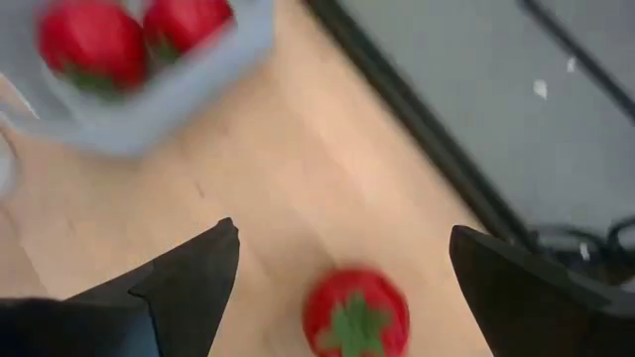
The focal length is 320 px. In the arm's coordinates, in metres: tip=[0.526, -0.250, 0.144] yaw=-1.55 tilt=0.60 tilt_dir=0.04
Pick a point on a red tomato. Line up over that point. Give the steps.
Red tomato: at (182, 21)
Where the gripper would land: (336, 247)
Error right in the image ≈ -0.104 m
Error up in the image ≈ 0.147 m
Image right, in the arm's axes = (cos(yaw), sin(yaw)) = (cos(-1.55), sin(-1.55)) = (0.021, -1.000)
Image up, in the arm's axes = (-sin(yaw), cos(yaw)) = (1.000, 0.021)
Move = error right · image right + error up · image up = -0.104 · (0.021, -1.000) + 0.147 · (1.000, 0.021) = (0.145, 0.107) m
Goal = tip + move = (0.526, -0.250) + (0.145, 0.107) = (0.671, -0.143) m
Length of the move = √(0.145² + 0.107²) = 0.180 m
Lined up to begin with (within 0.02 m)? 0.180 ≥ 0.02, so no
